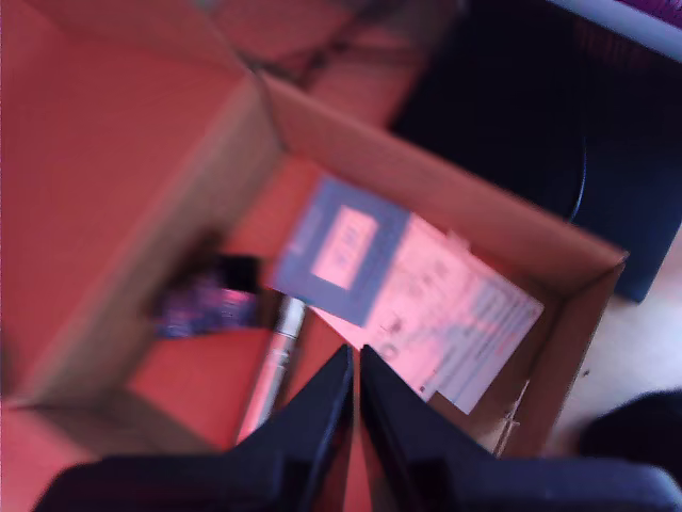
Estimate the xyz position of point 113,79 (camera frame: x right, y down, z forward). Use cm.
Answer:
(-14.6, -11.1, 30.6)

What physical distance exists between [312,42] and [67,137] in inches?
7.13

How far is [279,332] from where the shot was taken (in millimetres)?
285

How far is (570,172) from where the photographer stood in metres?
0.31

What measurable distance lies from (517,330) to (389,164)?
0.12 m

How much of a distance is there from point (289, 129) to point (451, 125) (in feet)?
0.36

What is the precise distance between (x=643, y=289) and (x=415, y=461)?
27.6cm

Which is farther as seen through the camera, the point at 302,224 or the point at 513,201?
the point at 302,224

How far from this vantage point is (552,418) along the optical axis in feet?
0.71

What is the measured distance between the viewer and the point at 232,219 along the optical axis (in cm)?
31.1

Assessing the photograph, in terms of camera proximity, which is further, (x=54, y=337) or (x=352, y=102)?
(x=352, y=102)

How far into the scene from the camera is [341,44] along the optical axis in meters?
0.36

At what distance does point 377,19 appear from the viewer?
1.201 ft

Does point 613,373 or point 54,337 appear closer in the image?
point 54,337

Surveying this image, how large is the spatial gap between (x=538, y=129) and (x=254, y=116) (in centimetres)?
18.7

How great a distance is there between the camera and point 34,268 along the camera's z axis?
0.843 feet

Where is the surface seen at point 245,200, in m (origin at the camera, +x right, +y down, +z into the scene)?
(-0.066, -0.036, 0.313)

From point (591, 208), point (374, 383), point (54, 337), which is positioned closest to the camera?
point (374, 383)

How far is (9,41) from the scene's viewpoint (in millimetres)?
354

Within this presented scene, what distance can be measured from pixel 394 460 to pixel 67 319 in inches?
8.28

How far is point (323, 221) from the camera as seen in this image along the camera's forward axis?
31.2 centimetres

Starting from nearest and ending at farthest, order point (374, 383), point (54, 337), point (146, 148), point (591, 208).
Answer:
point (374, 383), point (54, 337), point (146, 148), point (591, 208)

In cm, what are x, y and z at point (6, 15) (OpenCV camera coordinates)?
(-25.5, -18.0, 36.0)
